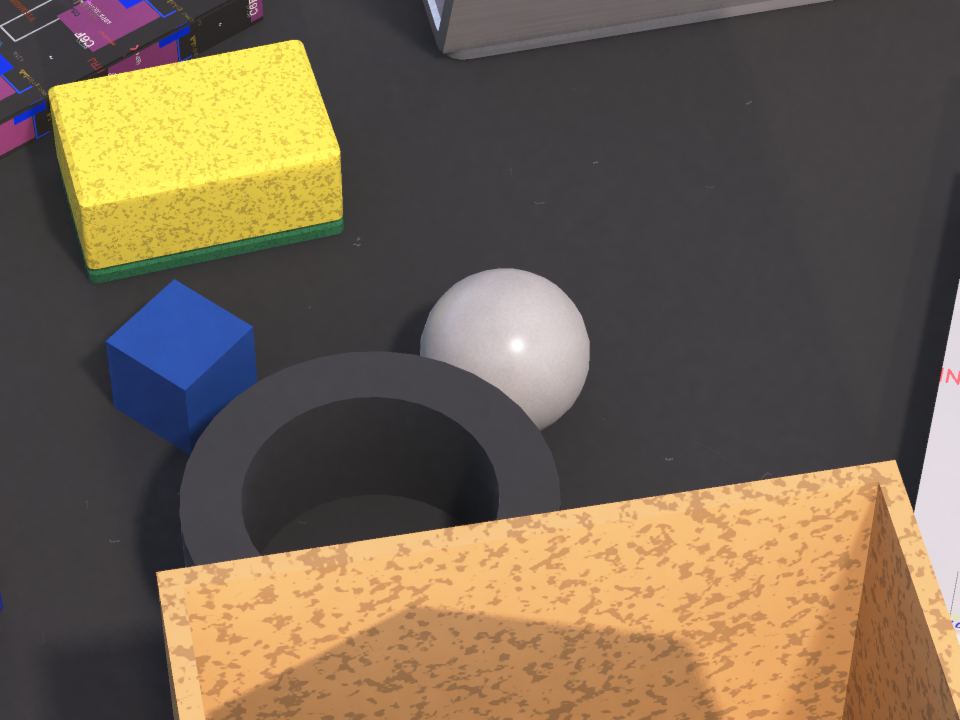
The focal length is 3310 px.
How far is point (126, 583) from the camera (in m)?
1.011
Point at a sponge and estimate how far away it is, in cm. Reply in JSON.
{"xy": [197, 160], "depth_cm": 107.0}
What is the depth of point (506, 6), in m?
1.120
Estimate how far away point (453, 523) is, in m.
1.026
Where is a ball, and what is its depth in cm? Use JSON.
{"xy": [513, 339], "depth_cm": 100.9}
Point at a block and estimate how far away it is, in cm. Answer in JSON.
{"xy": [180, 364], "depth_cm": 102.5}
